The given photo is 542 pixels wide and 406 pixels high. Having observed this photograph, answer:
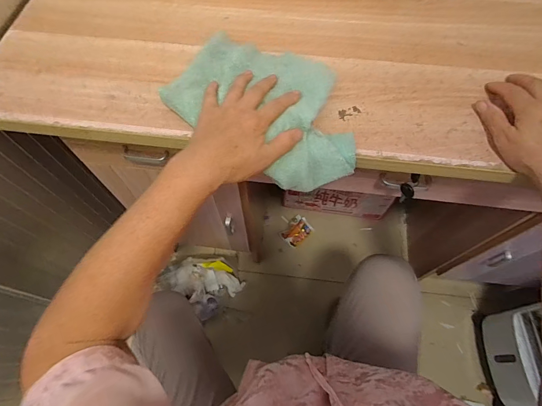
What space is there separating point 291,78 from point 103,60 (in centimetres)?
26.5

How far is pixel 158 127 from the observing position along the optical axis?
15.68 inches

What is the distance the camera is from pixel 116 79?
42.8cm

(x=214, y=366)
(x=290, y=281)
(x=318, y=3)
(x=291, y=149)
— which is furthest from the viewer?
(x=290, y=281)

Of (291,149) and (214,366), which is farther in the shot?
(214,366)

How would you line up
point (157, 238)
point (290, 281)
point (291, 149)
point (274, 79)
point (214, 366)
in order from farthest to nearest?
point (290, 281), point (214, 366), point (274, 79), point (291, 149), point (157, 238)

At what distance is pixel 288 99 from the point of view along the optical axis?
14.96 inches

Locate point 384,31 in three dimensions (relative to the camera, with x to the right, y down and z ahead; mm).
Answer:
(164, -249, 468)

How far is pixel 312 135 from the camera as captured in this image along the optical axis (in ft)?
1.22

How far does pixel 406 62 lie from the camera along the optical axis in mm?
442

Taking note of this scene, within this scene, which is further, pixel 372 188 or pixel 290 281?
pixel 290 281

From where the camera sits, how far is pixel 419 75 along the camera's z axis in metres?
0.43

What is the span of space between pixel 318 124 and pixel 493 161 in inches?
8.07

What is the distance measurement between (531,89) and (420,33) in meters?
0.17

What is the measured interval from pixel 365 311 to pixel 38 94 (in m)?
0.58

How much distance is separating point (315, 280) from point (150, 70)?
0.79m

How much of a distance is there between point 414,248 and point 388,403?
79.5cm

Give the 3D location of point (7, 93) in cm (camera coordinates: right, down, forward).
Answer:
(-34.7, -14.5, 41.6)

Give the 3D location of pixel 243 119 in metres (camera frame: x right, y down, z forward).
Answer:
(-0.030, -0.090, 0.346)

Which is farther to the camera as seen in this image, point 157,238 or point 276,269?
point 276,269

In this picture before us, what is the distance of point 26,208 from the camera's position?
54.5 cm

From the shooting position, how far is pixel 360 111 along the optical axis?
1.329 ft

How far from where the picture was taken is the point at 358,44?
0.46 m
